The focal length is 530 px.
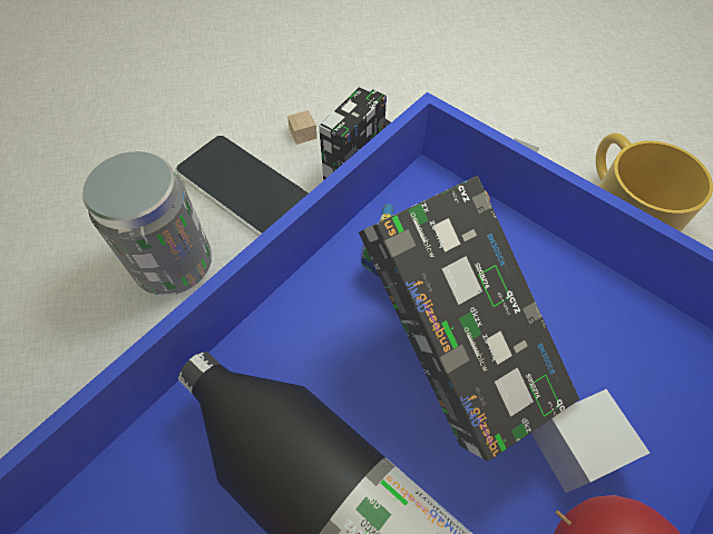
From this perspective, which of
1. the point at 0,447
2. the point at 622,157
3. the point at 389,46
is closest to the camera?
the point at 0,447

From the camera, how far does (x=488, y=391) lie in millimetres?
362

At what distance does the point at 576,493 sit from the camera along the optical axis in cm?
40.1

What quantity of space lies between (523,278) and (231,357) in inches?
9.96

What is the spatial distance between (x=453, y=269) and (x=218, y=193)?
0.958 ft

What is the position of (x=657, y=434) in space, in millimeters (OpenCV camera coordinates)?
(243, 135, 424)

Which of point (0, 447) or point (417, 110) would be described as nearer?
point (0, 447)

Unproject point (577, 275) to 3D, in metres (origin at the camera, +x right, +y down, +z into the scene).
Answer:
(0.211, 0.008, 0.501)

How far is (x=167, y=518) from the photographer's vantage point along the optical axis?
0.392 m

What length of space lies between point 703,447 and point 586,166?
301 mm

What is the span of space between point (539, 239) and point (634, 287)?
9.6cm

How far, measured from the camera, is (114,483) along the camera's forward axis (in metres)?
0.405

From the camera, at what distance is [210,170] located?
0.563 metres

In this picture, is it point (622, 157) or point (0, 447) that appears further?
point (622, 157)

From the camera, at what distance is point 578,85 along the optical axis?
645 mm

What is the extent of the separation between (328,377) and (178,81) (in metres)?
0.428

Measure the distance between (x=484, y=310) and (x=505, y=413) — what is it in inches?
2.85

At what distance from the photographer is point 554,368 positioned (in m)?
0.378

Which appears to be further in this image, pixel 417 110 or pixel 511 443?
pixel 417 110

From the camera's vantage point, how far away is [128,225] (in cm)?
39.8

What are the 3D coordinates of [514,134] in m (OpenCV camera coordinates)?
(0.181, -0.152, 0.602)

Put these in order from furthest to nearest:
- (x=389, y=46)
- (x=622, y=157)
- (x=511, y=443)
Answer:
(x=389, y=46) → (x=622, y=157) → (x=511, y=443)

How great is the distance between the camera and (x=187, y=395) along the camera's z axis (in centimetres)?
44.1
